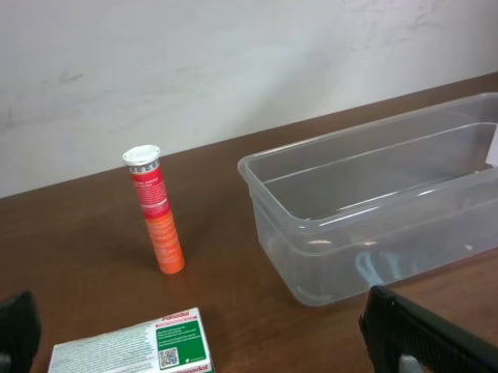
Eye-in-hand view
> How far should you strafe to line up with the container @ 421,210? A rough figure will do.
right 16 cm
> How far must the jaws travel forward to reach the level of the container @ 421,210? A rough figure will do.
approximately 14 cm
